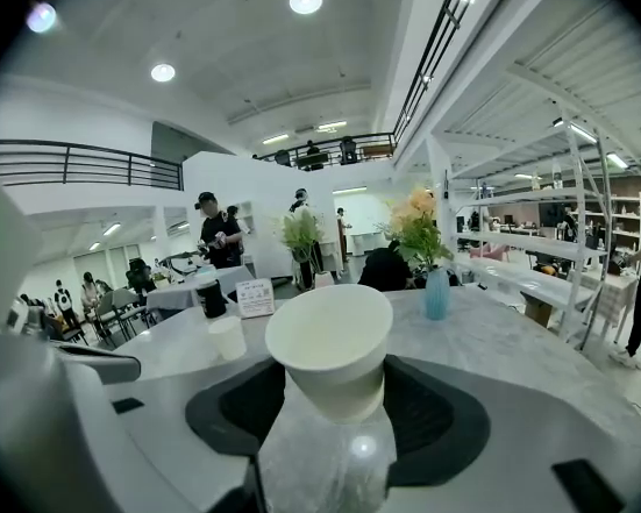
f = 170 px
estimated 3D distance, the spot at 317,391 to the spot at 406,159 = 4.72 meters
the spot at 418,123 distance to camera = 2.45 meters
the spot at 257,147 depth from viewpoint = 5.81 meters
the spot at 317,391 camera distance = 0.07 meters
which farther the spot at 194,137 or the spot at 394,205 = the spot at 194,137
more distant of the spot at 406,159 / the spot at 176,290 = the spot at 406,159
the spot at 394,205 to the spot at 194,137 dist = 6.74 meters
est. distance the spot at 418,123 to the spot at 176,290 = 4.02 meters
